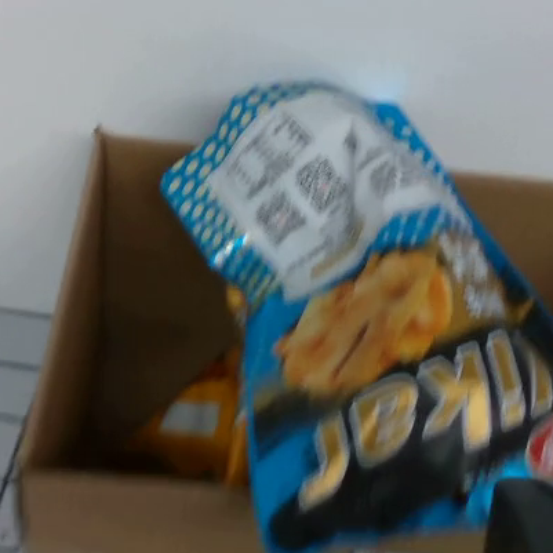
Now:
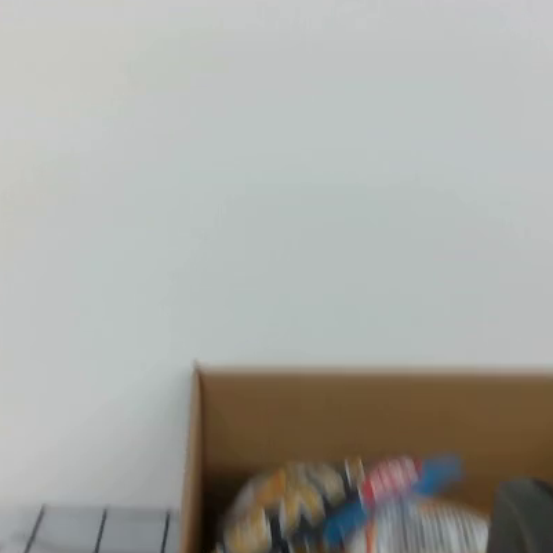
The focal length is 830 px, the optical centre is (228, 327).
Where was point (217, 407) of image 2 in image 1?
[118, 194]
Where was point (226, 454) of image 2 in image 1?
[128, 253]
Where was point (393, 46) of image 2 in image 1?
out of view
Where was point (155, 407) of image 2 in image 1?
[41, 187]
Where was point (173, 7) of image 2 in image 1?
out of view
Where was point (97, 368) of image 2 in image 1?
out of view
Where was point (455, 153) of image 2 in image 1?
out of view
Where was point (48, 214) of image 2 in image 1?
out of view
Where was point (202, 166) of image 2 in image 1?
out of view
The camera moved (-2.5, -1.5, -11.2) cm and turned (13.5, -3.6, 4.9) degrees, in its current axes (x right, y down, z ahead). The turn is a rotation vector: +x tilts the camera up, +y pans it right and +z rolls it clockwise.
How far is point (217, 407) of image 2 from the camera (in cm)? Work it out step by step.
Match in image 1: (118, 194)
Lens distortion: small
Corrected for the turn = (118, 194) rotated by (-13.5, 3.6, -4.9) degrees = (169, 398)
Parallax in x = 169 - 217 = -48 px
Pixels from centre = 169 - 228 = -59 px
Depth = (focal length · move right - pixels from centre · move ahead) / parallax = (830 · (-2.5) - (-59) · (-11.2)) / (-48) = (-2075 - 660.8) / (-48) = -2735.8 / (-48) = 57.0 cm
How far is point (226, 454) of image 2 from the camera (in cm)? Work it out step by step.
Match in image 1: (128, 253)
Lens distortion: small
Corrected for the turn = (128, 253) rotated by (-13.5, 3.6, -4.9) degrees = (183, 456)
Parallax in x = 183 - 226 = -43 px
Pixels from centre = 183 - 228 = -45 px
Depth = (focal length · move right - pixels from centre · move ahead) / parallax = (830 · (-2.5) - (-45) · (-11.2)) / (-43) = (-2075 - 504) / (-43) = -2579 / (-43) = 60.0 cm
